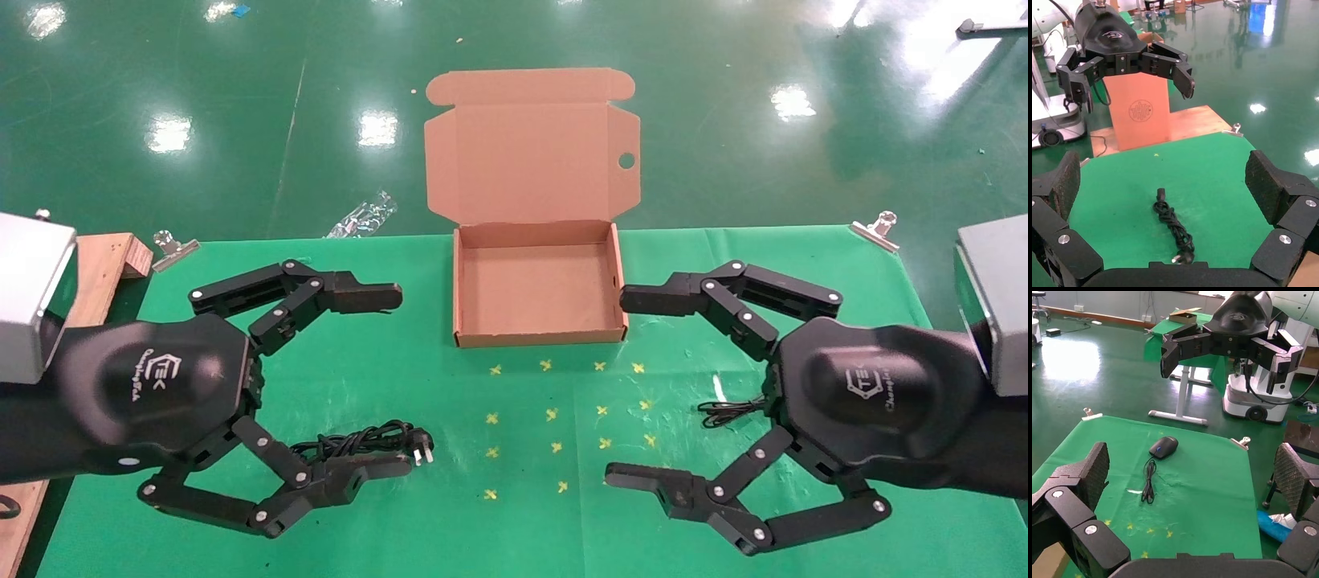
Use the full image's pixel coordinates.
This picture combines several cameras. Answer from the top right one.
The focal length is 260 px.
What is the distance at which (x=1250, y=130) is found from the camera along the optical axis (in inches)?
38.51

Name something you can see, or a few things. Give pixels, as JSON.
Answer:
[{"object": "data cable", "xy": [1170, 224]}]

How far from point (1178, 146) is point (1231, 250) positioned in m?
0.41

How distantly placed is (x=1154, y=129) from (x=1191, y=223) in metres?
0.38

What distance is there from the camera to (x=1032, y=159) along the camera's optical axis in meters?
0.90

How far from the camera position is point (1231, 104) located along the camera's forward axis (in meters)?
1.14

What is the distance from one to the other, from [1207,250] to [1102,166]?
15.99 inches

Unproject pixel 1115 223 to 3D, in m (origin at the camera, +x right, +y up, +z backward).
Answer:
(-0.146, -0.193, -0.614)

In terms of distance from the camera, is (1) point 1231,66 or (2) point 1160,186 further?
(1) point 1231,66

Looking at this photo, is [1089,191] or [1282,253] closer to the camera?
[1282,253]

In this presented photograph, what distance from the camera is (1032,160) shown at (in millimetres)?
896

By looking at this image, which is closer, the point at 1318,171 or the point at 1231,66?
the point at 1318,171

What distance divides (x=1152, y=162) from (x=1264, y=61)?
102.5cm

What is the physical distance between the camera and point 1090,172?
0.77 metres

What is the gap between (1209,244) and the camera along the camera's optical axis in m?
0.57

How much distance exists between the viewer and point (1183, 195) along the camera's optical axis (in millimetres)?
699

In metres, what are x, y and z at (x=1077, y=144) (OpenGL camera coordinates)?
(-0.375, -0.006, -0.957)

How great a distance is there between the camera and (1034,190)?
103 millimetres
